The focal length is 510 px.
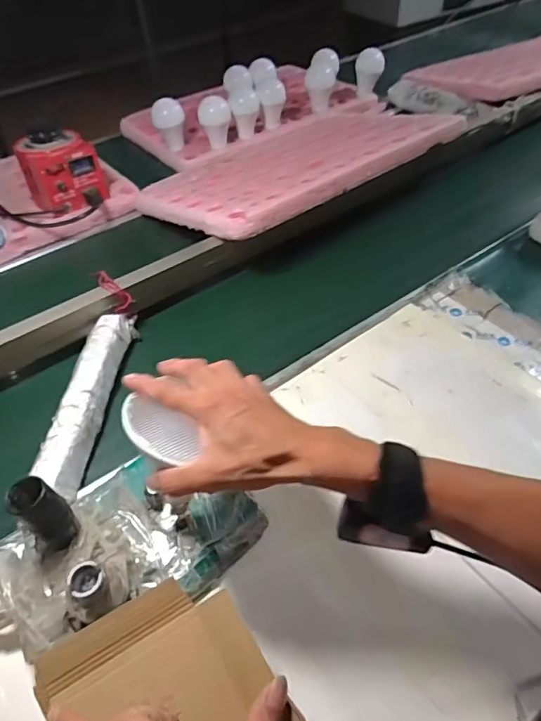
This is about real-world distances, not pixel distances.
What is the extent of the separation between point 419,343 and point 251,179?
40.4 centimetres

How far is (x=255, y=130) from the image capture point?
110.5 cm

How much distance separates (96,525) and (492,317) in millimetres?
566

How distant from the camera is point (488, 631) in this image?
1.516 ft

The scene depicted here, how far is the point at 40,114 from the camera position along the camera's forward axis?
2451mm

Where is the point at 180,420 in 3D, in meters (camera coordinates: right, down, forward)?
(-0.071, 0.048, 0.404)

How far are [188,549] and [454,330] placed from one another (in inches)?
17.45

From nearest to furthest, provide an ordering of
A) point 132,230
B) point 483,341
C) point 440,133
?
point 483,341 < point 440,133 < point 132,230

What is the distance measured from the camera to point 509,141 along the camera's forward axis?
112.3cm

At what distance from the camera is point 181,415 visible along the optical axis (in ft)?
1.335

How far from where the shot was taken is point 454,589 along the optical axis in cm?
48.0

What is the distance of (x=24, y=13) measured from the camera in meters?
2.255

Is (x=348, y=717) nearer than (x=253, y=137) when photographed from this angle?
Yes

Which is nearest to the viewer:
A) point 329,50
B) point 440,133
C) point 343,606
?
point 343,606

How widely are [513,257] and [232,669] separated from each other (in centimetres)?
70.1

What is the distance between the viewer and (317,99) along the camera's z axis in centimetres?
115.4

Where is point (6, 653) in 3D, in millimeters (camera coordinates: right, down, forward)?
(-234, 260, 450)

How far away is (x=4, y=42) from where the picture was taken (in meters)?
2.208

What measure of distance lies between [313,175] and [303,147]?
0.180 meters

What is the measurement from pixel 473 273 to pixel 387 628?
53.3 centimetres

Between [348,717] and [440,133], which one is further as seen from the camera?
[440,133]

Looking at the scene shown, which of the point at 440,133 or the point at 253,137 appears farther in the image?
the point at 253,137

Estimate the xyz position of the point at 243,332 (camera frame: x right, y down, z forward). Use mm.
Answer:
(-42, -44, 791)
